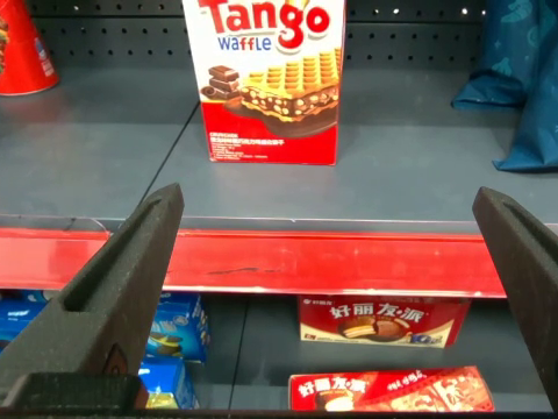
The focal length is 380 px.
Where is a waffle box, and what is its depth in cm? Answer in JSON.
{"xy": [390, 320], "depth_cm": 62.4}
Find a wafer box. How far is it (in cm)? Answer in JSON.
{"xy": [446, 389], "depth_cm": 49.9}
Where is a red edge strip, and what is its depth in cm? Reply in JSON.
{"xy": [273, 262], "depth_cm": 26.6}
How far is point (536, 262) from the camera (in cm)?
9.1
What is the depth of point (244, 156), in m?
0.312
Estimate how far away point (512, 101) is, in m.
0.387
